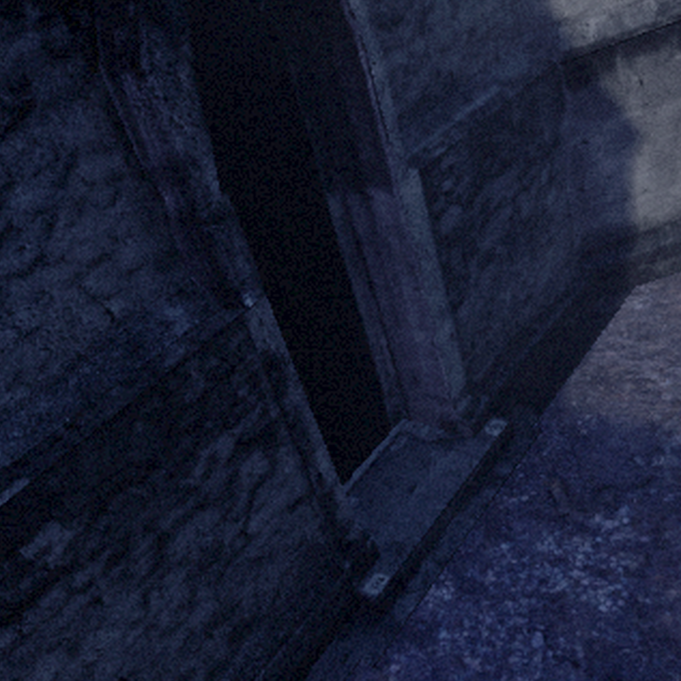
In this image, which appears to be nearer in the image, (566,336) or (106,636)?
(106,636)

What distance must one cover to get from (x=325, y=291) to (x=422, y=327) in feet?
2.57

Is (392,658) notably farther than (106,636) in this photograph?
Yes

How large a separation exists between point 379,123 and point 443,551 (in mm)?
2958

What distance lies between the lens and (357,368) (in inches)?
213

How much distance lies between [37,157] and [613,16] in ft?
16.3

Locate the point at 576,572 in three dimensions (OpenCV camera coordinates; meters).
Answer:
(1.53, 1.53, 4.54)

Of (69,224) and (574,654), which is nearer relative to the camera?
(69,224)

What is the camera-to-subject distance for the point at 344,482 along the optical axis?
5517 mm

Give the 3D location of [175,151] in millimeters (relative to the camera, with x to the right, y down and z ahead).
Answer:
(-787, -884, 3232)

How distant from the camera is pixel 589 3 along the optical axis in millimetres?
5874

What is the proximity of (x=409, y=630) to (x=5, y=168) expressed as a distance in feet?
11.9

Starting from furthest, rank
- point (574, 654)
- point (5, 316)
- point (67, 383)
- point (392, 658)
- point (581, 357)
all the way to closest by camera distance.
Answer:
1. point (581, 357)
2. point (392, 658)
3. point (574, 654)
4. point (67, 383)
5. point (5, 316)

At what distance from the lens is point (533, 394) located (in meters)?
6.08

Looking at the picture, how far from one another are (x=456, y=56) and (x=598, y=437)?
308 centimetres

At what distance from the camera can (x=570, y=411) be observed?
19.1ft

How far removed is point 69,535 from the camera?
3.07 metres

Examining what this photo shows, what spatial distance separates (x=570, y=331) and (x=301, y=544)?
11.7 feet

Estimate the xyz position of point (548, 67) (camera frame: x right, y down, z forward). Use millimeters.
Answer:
(1670, -2199, 5791)

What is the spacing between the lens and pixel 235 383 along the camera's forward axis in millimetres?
3710

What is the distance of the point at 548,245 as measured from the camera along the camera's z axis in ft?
20.6

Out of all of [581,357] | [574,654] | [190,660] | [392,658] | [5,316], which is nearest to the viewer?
[5,316]

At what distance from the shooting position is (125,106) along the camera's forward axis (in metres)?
3.16
